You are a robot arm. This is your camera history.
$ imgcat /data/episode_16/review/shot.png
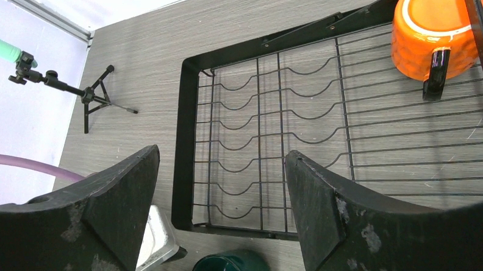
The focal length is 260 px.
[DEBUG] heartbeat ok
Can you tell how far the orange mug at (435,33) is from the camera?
0.246m.

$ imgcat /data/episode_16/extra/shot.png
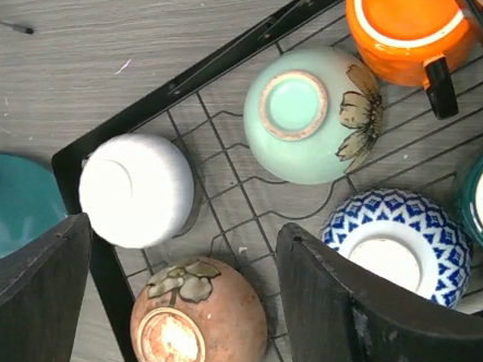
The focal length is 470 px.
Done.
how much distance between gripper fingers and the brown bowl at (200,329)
0.262m.

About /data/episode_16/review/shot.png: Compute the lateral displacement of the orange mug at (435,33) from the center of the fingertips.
0.201m to the right.

